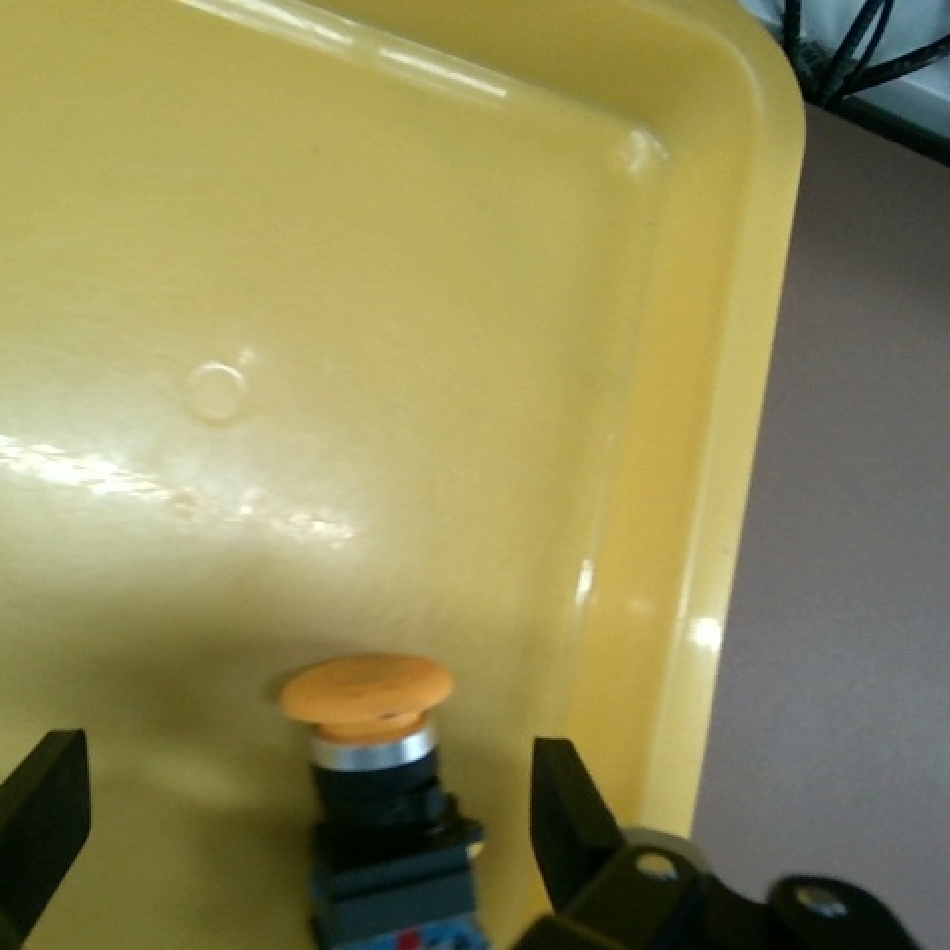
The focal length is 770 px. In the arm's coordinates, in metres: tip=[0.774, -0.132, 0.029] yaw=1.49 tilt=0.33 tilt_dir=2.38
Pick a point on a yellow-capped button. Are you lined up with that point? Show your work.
Yellow-capped button: pixel (371, 774)
Spot straight below the gripper: (311, 749)
Offset right in the image ≈ 0.012 m
Offset up in the image ≈ -0.005 m
Image right, in the arm's axes = (cos(yaw), sin(yaw)) = (cos(1.49), sin(1.49)) = (0.081, 0.997)
Image up, in the arm's axes = (-sin(yaw), cos(yaw)) = (-0.997, 0.081)
Move = offset right * image right + offset up * image up = 0.012 * (0.081, 0.997) + (-0.005) * (-0.997, 0.081) = (0.006, 0.012) m
Target = tip + move = (0.774, -0.132) + (0.006, 0.012) = (0.780, -0.120) m
Distance to move = sqrt(0.006^2 + 0.012^2) = 0.013 m
Lined up (within 0.02 m)? 0.013 < 0.02, so yes
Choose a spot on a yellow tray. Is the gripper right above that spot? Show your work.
Yellow tray: pixel (222, 295)
Spot straight below the gripper: (311, 749)
Offset right in the image ≈ -0.020 m
Offset up in the image ≈ 0.111 m
Image right, in the arm's axes = (cos(yaw), sin(yaw)) = (cos(1.49), sin(1.49)) = (0.081, 0.997)
Image up, in the arm's axes = (-sin(yaw), cos(yaw)) = (-0.997, 0.081)
Move = offset right * image right + offset up * image up = -0.020 * (0.081, 0.997) + 0.111 * (-0.997, 0.081) = (-0.112, -0.011) m
Target = tip + move = (0.774, -0.132) + (-0.112, -0.011) = (0.662, -0.143) m
Distance to move = sqrt((-0.112)^2 + (-0.011)^2) = 0.113 m
Lined up (within 0.02 m)? 0.113 >= 0.02, so no
